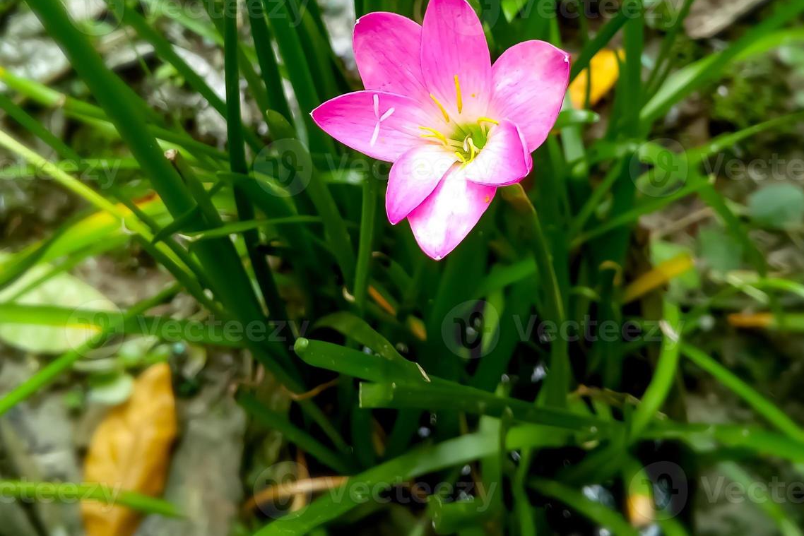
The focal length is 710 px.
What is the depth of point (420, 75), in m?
0.156
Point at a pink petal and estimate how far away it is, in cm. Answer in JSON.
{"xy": [455, 54], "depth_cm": 14.8}
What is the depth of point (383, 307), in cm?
21.0
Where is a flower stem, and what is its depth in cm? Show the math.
Pixel: (547, 292)
Endpoints: (520, 184), (564, 402)
Span in the image = √((564 - 520)² + (402 - 184)²) = 222 px
Physical span ≈ 5.2 cm
Depth = focal length · physical span / span in the image = 710 · 5.2 / 222 = 16.6 cm
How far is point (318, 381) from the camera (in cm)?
21.7
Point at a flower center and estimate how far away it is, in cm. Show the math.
Pixel: (460, 132)
Endpoints: (433, 93), (475, 158)
Span in the image = √((475 - 433)² + (158 - 93)²) = 77 px
Physical span ≈ 1.8 cm
Depth = focal length · physical span / span in the image = 710 · 1.8 / 77 = 16.6 cm
